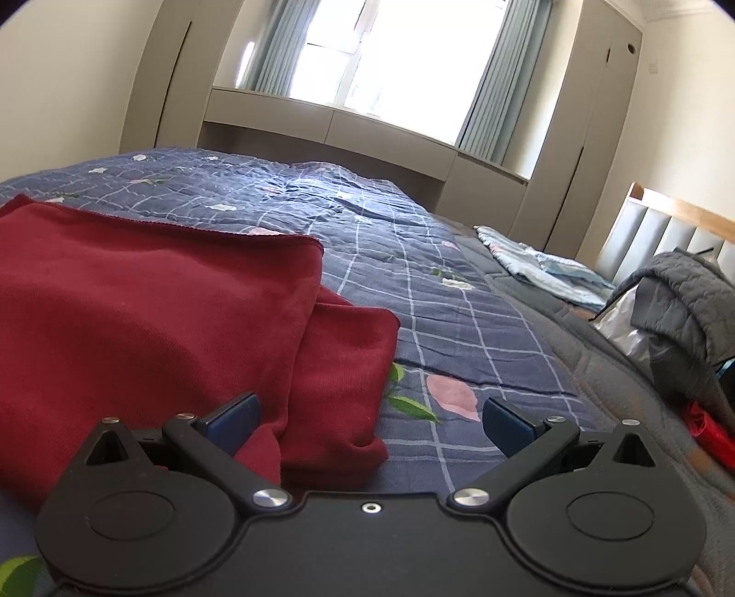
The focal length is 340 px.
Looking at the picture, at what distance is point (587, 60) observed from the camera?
1313 millimetres

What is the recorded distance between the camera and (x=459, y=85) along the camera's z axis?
1868mm

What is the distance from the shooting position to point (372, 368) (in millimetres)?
181

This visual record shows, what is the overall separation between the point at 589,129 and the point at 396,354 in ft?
7.06

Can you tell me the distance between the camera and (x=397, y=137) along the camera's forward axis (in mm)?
1573

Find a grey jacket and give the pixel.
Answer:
[684, 312]

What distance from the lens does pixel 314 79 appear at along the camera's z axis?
6.102ft

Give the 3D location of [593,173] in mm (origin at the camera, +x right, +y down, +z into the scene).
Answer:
(1361, -877, 1652)

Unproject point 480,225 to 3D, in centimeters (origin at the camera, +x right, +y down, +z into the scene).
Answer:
(60.6, -50.9, 181.0)

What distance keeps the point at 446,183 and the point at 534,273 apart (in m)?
1.08

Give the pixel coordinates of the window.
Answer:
(409, 65)

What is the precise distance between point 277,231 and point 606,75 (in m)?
2.29

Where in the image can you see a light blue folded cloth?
(542, 271)

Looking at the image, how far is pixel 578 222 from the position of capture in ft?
5.90

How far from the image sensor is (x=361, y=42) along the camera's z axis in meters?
1.77

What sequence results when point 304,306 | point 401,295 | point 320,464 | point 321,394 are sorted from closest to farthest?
point 320,464 → point 321,394 → point 304,306 → point 401,295

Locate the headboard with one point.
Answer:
(665, 225)

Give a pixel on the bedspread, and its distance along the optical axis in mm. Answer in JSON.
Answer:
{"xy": [459, 321], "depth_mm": 318}

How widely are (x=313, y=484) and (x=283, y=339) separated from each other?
85 mm

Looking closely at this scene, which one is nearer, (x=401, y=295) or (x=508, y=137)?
(x=401, y=295)

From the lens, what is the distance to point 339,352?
7.66 inches

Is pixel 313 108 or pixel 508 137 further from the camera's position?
pixel 508 137
